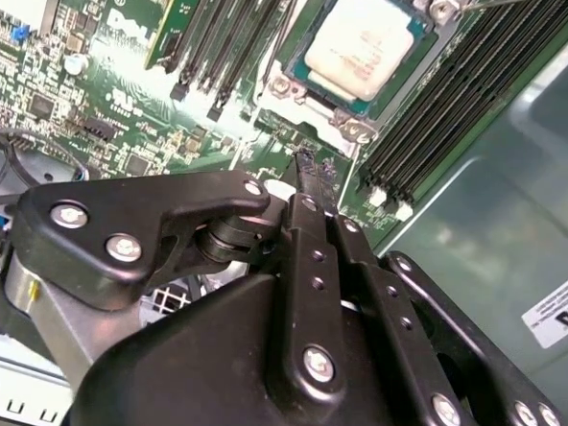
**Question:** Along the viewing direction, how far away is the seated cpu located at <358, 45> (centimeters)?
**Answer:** 18.4cm.

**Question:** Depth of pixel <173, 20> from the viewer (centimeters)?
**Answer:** 16.1cm.

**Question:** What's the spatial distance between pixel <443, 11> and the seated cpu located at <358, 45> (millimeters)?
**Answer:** 42mm.

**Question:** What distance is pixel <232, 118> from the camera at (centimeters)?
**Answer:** 21.1cm.

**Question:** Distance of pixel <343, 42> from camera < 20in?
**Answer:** Yes.

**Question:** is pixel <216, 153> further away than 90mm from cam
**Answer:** Yes.

